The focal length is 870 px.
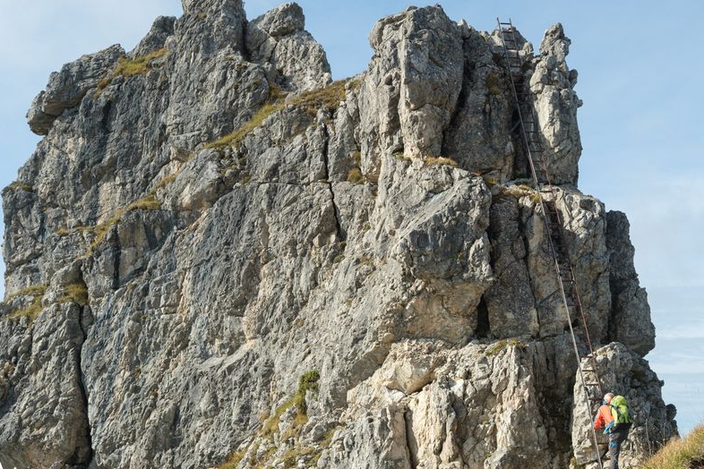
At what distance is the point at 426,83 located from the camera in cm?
3195

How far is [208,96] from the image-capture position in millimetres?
44881

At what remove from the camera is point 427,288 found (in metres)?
28.1

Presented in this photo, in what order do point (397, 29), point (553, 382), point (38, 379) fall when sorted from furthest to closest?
point (38, 379)
point (397, 29)
point (553, 382)

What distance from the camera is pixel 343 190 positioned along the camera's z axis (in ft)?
115

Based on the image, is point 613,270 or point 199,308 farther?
point 199,308

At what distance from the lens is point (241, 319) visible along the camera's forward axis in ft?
118

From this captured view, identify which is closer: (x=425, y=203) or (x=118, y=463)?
(x=425, y=203)

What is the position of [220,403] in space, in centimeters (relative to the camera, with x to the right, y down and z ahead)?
(-519, 668, 3464)

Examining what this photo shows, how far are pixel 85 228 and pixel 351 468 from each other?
26.1 m

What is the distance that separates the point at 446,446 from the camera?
1006 inches

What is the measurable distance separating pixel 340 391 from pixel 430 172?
8.18 m

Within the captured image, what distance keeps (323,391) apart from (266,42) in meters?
22.4

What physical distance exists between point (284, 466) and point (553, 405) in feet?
29.7

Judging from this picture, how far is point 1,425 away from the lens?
4007 cm

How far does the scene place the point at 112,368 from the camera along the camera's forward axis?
3848 centimetres

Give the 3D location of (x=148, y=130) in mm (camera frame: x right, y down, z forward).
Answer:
(-10934, -5602, 47412)

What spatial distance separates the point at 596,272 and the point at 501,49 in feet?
35.8

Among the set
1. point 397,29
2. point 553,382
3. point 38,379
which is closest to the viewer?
point 553,382

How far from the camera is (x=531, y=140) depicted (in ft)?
106

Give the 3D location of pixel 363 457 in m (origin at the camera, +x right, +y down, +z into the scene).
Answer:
(0.34, 6.82, 26.58)

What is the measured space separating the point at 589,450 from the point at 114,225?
25.8m
